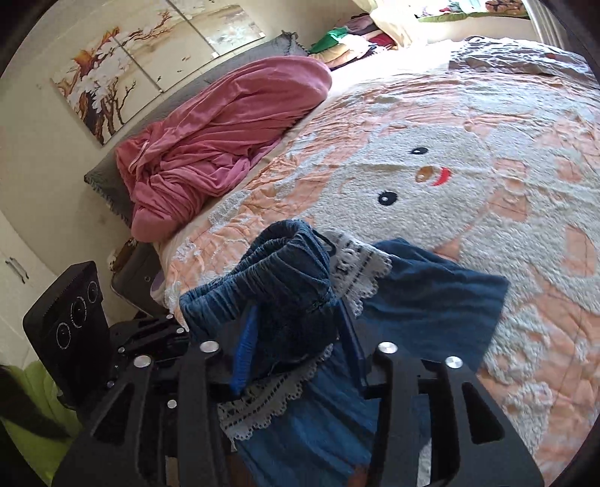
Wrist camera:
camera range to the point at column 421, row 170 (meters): 0.254
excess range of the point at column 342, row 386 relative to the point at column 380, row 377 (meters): 0.075
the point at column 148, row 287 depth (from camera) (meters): 1.152
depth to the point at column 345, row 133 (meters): 0.471
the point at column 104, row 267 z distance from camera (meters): 1.222
